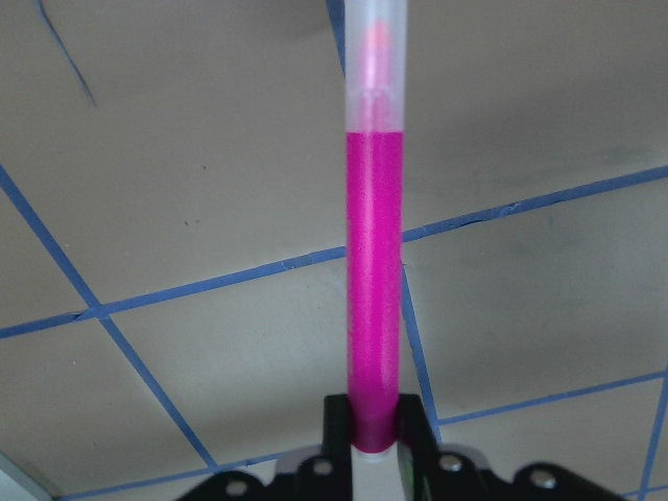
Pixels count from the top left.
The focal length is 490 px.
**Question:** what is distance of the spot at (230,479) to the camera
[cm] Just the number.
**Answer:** 10.5

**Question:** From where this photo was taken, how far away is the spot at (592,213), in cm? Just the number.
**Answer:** 36.1

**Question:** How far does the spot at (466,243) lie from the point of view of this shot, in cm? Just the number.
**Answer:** 37.1

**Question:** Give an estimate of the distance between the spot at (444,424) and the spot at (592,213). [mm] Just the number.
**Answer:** 279

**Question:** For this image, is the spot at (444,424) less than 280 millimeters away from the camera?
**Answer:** no

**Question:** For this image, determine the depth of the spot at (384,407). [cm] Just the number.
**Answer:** 14.3

